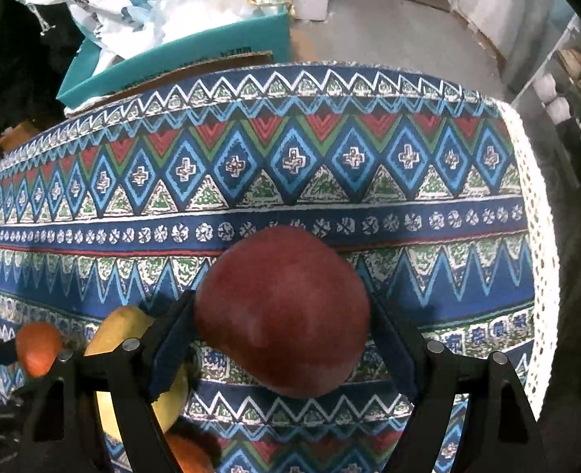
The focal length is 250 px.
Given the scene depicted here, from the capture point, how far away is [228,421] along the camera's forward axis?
12.2cm

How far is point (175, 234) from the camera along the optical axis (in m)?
0.147

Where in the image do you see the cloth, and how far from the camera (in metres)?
(293, 161), 0.147 metres

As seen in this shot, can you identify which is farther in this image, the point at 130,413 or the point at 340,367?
the point at 340,367

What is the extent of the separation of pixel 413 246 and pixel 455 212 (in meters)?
0.039

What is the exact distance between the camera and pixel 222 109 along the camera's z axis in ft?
0.474

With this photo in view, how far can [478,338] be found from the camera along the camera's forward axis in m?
0.115

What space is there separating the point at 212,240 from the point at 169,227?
0.032 meters

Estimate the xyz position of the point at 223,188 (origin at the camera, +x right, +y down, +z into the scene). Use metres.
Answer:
(-0.041, -0.029, 0.149)

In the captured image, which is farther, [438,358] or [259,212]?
[259,212]

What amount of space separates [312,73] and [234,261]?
134mm

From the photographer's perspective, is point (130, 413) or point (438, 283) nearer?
point (130, 413)

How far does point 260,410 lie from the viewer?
124 millimetres

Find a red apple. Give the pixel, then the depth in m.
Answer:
[285, 308], 0.072 m

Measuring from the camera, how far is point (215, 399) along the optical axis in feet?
0.414

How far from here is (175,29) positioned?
0.220m

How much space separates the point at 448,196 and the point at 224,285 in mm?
142

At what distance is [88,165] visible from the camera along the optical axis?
147 millimetres

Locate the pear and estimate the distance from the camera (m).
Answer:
(127, 328), 0.096 m

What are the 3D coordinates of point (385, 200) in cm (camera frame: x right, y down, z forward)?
(5.7, -2.1, 14.3)
